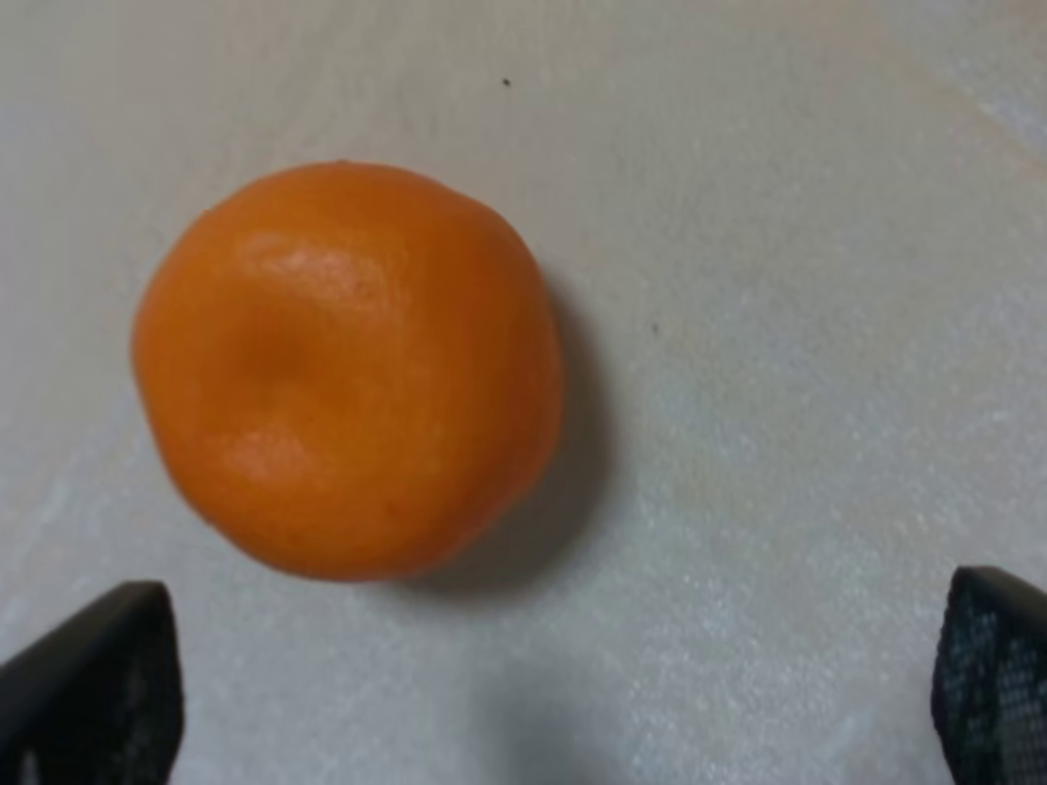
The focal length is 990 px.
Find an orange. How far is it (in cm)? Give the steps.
Pixel: (347, 350)
Endpoints: (295, 168), (408, 575)
Apparent span = √((408 − 295)² + (575 − 168)²) = 422 px
Actual span ≈ 7.1 cm
Depth = focal length × actual span ÷ apparent span = 990 × 7.1 ÷ 422 = 16.7 cm
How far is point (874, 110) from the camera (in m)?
0.196
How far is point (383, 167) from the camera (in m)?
0.175
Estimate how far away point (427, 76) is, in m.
0.208
